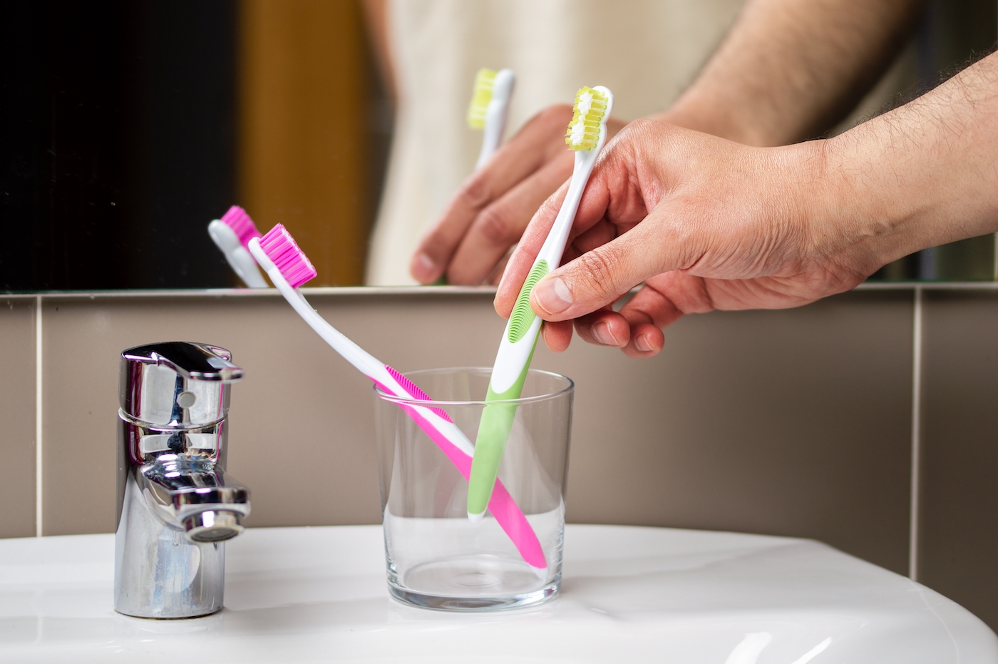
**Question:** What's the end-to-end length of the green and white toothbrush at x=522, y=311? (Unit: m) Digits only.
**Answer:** 0.177

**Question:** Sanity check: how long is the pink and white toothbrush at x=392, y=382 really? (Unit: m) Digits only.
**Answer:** 0.176

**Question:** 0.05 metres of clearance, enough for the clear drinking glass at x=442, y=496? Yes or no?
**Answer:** No

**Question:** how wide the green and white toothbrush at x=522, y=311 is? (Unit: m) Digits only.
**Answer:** 0.012

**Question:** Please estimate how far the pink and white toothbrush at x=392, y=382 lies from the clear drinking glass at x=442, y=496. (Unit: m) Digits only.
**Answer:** 0.049

